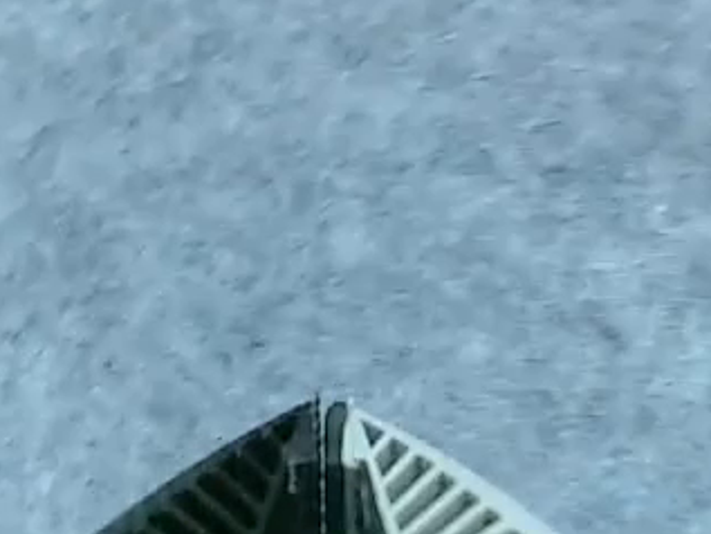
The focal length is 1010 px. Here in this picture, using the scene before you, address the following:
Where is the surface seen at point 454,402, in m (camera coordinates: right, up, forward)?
(0.018, -0.025, 0.185)

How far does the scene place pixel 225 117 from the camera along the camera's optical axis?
21.0 centimetres

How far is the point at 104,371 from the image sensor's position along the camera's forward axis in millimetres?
214

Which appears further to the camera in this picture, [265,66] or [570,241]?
[265,66]

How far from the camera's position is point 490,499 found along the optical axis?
10.7cm

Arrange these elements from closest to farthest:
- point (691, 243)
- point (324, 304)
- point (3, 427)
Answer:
1. point (691, 243)
2. point (324, 304)
3. point (3, 427)

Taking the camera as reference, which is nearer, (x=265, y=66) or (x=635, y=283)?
(x=635, y=283)

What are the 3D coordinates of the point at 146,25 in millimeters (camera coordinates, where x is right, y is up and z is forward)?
(-45, 52, 220)

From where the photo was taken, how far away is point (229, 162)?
208 millimetres

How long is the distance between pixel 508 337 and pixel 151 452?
3.07 inches

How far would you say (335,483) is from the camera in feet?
0.402

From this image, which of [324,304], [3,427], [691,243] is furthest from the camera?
[3,427]

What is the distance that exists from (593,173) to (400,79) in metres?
0.042

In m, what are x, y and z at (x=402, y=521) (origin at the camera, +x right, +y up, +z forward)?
(0.005, -0.027, 0.106)

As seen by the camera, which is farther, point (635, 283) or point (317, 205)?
point (317, 205)

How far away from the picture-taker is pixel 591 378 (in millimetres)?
176

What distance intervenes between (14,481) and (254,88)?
9.8 centimetres

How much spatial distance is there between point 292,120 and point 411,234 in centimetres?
3.5

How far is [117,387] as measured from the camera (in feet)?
0.697

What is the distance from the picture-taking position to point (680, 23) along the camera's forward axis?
0.177 m

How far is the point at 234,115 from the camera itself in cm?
20.9

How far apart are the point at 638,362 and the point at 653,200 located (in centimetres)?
2.8

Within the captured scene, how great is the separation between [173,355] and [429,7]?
0.087m
